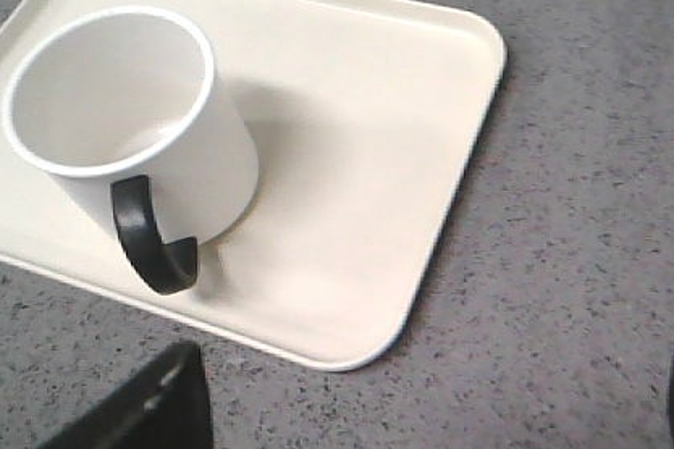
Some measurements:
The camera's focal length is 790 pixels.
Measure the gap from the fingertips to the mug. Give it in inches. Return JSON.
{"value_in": 13.7}
